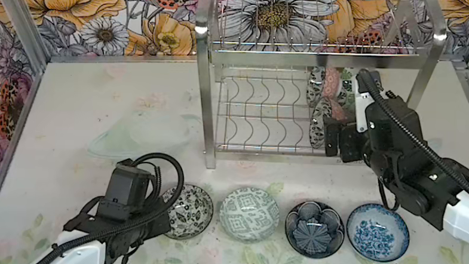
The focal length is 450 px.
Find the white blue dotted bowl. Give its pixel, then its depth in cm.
(377, 233), 91.0 cm
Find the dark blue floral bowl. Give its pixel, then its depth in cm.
(313, 229), 91.1 cm
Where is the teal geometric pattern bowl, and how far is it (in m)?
(248, 214), 0.932 m
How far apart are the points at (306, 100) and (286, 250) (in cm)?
37.6
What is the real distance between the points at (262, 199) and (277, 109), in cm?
24.4
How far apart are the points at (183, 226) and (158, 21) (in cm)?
53.4
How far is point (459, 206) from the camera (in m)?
0.537
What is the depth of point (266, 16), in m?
1.170
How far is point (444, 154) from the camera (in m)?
1.053
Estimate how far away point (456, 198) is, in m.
0.546
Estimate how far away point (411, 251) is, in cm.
85.4
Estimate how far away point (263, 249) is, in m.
0.897
